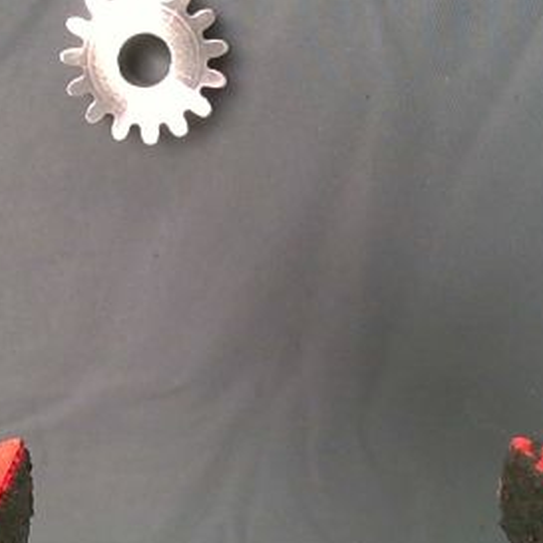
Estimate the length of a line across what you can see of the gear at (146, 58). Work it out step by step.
Physical size ~ 4.6 cm
Opposite edges: (84, 18), (207, 99)
Size in pixels = sqrt((207 - 84)**2 + (99 - 18)**2) = 147 px
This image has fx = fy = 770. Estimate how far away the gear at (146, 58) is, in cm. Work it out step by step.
Distance from the camera = focal length * physical size / size in pixels = 770 * 4.6 / 147 = 24.1 cm
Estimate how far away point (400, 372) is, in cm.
28.4
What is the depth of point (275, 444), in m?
0.296
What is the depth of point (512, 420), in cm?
28.8
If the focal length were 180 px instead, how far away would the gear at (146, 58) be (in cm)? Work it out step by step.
Distance from the camera = focal length * physical size / size in pixels = 180 * 4.6 / 147 = 5.6 cm
